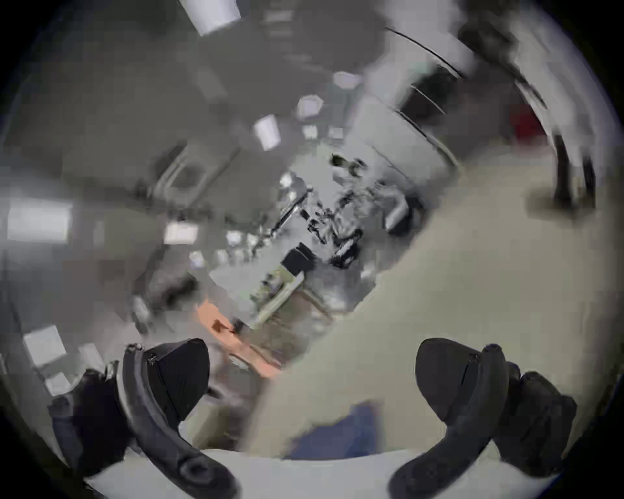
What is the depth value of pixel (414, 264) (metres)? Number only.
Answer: 0.973
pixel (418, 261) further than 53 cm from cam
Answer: Yes.
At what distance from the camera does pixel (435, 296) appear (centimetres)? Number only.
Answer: 62.1
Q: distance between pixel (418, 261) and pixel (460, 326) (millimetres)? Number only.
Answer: 614
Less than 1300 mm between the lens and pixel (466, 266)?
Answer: Yes.
